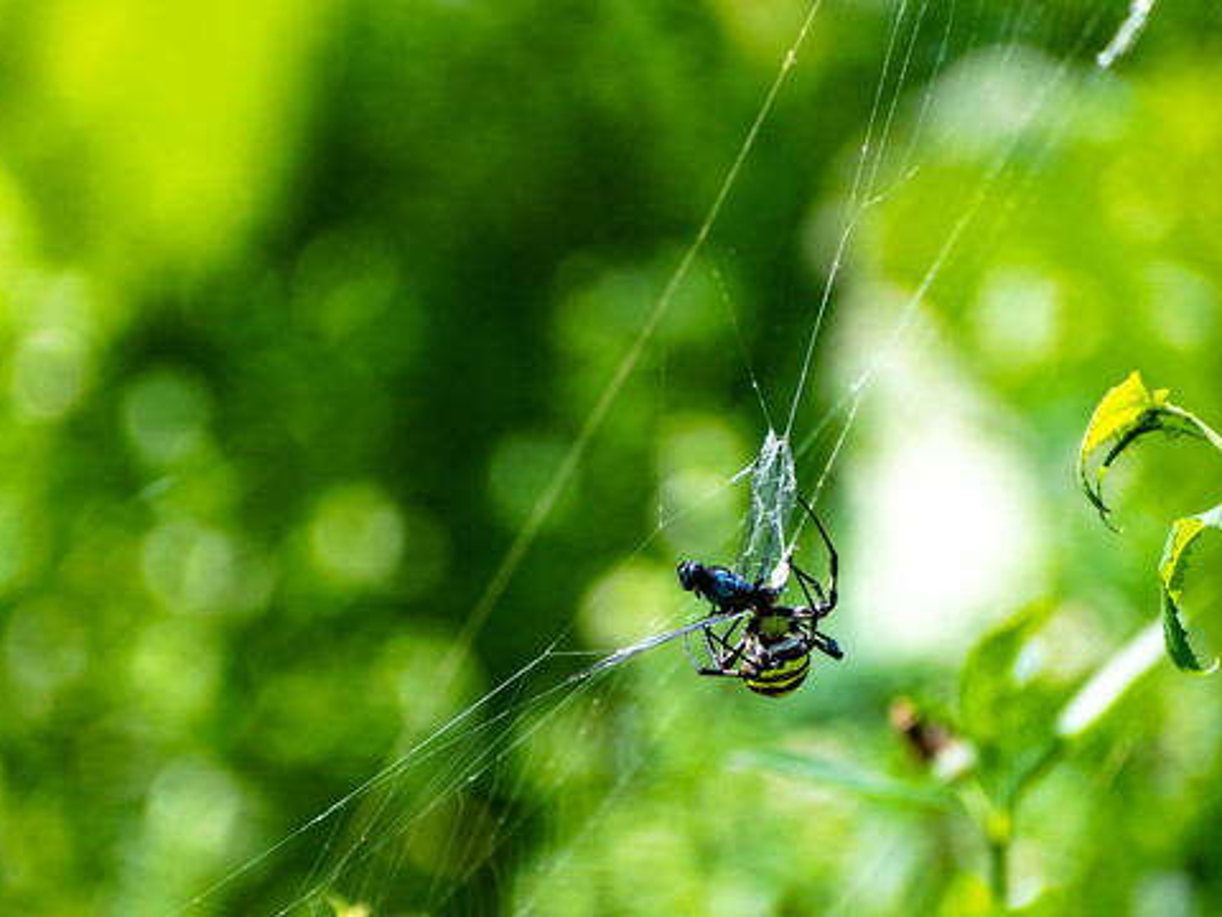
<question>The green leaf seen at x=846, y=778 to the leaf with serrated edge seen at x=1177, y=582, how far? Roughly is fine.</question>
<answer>0.12 meters</answer>
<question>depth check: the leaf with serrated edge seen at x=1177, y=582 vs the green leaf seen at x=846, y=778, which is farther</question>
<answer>the green leaf</answer>
